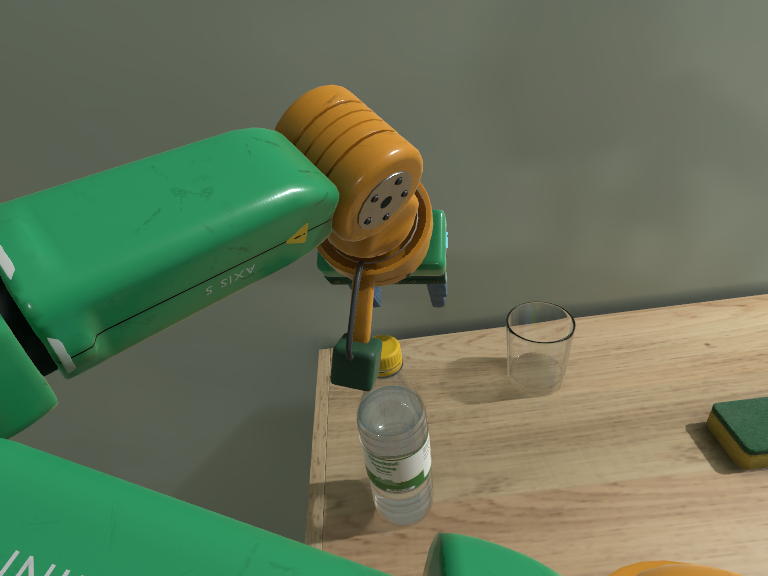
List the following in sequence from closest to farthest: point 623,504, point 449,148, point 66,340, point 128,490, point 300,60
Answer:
1. point 128,490
2. point 66,340
3. point 623,504
4. point 300,60
5. point 449,148

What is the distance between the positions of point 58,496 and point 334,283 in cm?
25.7

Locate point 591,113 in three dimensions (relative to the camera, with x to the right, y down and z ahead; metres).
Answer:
(0.245, -0.206, 0.583)

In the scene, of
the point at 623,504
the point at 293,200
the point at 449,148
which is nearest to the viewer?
the point at 293,200

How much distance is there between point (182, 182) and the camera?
0.17 metres

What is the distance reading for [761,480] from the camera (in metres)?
0.50

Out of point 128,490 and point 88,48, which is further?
point 88,48

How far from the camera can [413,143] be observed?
0.59m

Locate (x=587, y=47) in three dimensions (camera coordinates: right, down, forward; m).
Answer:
(0.224, -0.264, 0.541)

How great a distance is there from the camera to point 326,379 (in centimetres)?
68.3

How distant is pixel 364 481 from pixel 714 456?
0.38 m

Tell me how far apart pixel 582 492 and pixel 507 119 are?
1.377 ft

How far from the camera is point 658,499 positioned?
49.2cm

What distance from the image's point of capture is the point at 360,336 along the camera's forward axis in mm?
272

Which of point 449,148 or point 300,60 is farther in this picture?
point 449,148

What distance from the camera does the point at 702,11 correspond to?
1.733 ft

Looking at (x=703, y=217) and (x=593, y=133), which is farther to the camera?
(x=703, y=217)

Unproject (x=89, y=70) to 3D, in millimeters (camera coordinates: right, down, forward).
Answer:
(-313, -232, 524)

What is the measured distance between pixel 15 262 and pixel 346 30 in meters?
0.47

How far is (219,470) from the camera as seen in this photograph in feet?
3.00

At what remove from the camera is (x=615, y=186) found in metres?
0.64

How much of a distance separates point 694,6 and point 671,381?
42.6cm

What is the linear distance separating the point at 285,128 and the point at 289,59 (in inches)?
14.74
